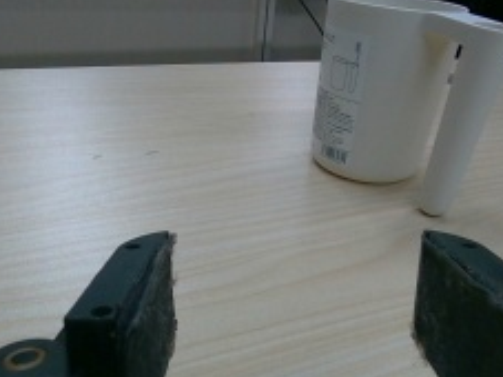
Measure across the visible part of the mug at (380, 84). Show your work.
Real span ~ 8.8 cm
Opposite edges: (322, 62), (481, 124)
Span in the image = sqrt((481 - 322)**2 + (124 - 62)**2) = 171 px
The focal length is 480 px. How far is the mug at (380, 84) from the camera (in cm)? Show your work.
Distance = focal length * real span / span in the image = 480 * 8.8 / 171 = 24.7 cm
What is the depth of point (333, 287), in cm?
19.6
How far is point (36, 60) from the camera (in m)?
1.35
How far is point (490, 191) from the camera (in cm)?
28.9
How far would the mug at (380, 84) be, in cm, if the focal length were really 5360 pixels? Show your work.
Distance = focal length * real span / span in the image = 5360 * 8.8 / 171 = 275.8 cm
